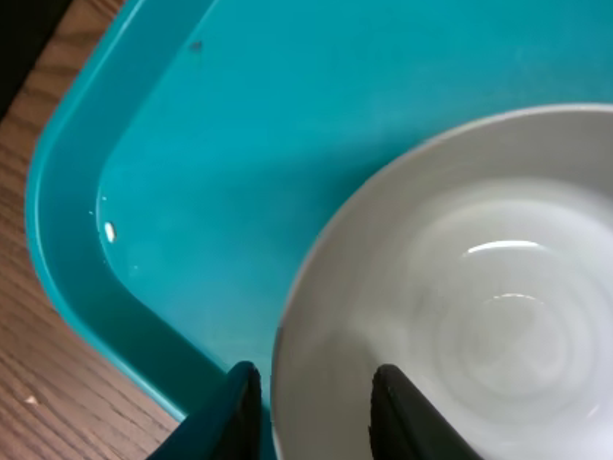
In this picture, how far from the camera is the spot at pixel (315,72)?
14.6 cm.
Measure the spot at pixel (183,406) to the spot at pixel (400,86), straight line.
11.5 cm.
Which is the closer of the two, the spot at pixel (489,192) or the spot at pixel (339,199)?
The spot at pixel (489,192).
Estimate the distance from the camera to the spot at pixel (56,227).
15.1 cm.
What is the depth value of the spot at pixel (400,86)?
14.2 cm.
